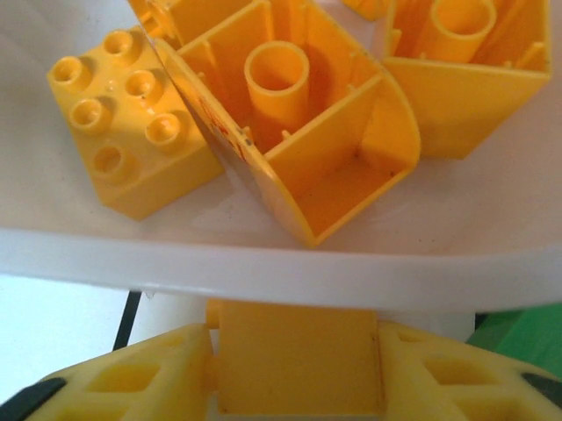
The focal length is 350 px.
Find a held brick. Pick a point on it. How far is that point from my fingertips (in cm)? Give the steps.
Where the fingertips would meet: pixel (288, 342), depth ≈ 9.3 cm
Held brick: pixel (299, 355), depth ≈ 7.8 cm
Ahead = object depth − fingertip depth = 7.8 − 9.3 = -1.5 cm
Right of the fingertips ≈ 0.2 cm
Down from the fingertips ≈ -0.2 cm
Straight-line distance = √(ahead² + right² + down²) = √((-1.5)² + 0.2² + (-0.2)²) = 1.5 cm
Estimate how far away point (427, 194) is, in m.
0.11
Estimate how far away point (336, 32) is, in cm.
7.2
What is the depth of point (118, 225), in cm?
11.0
